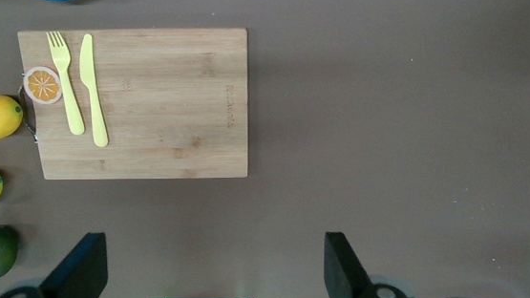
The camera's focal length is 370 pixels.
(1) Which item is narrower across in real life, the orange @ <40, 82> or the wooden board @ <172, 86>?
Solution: the orange
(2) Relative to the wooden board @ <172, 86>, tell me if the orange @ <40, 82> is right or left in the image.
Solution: left
